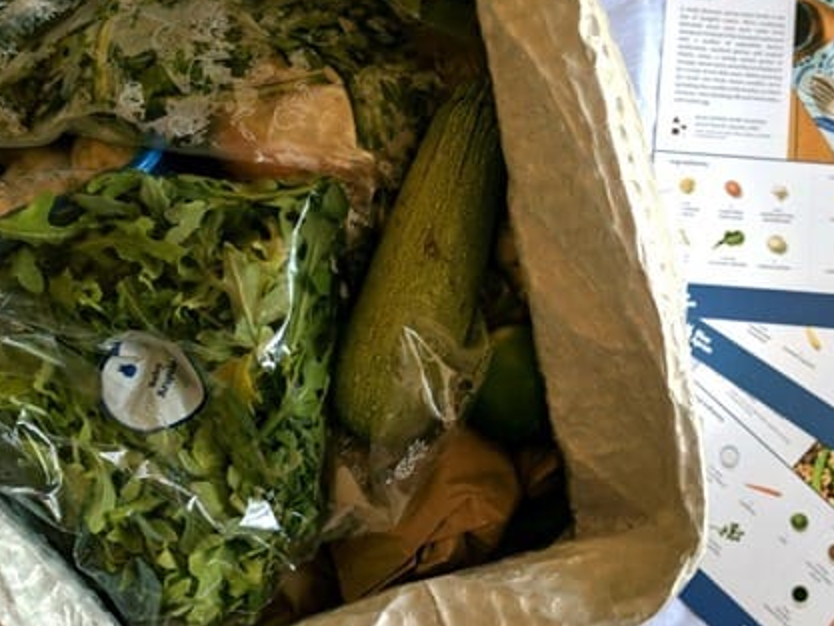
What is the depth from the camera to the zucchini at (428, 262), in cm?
56.6
